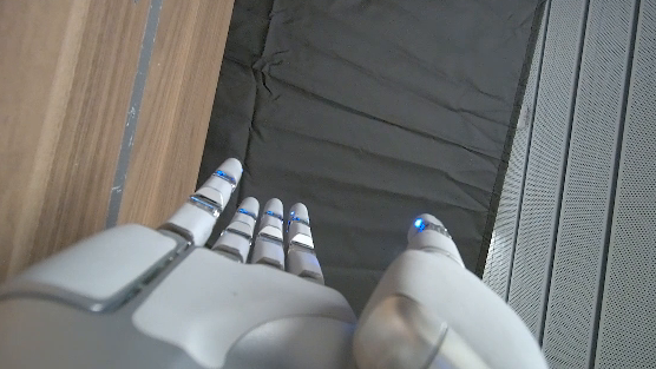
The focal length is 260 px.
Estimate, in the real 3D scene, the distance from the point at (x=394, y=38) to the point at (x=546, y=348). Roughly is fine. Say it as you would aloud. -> one thousand four hundred fifty-five millimetres
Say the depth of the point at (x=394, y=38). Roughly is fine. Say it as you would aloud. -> seven hundred twenty-five millimetres
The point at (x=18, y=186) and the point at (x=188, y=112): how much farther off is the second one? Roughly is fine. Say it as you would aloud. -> two hundred twenty-nine millimetres
